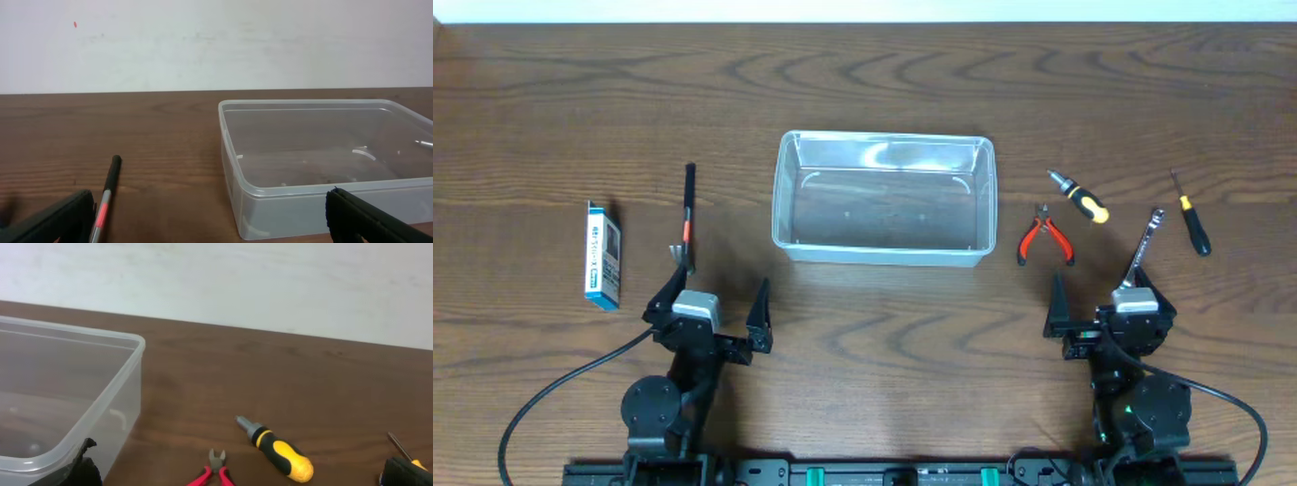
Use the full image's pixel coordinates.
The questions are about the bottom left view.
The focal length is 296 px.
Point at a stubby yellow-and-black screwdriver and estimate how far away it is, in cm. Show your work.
Pixel: (278, 453)
Edges: (266, 456), (281, 439)
Span in the image = √((281 − 266)² + (456 − 439)²) = 23 px
Real span ≈ 2.5 cm
Depth = focal length × real span / span in the image = 296 × 2.5 / 23 = 32.2 cm
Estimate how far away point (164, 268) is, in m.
0.552
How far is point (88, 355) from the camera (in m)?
0.309
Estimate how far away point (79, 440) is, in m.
0.207
